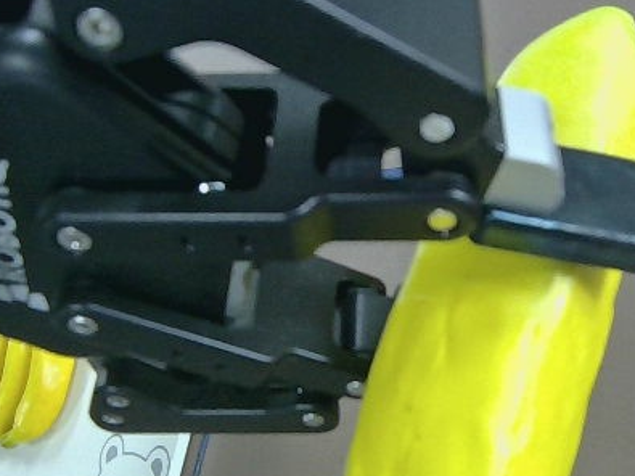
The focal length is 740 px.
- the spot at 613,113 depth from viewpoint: 0.142 m
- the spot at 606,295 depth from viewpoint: 0.132 m
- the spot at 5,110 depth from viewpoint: 0.115 m
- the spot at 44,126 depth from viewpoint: 0.117 m
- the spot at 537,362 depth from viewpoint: 0.122 m
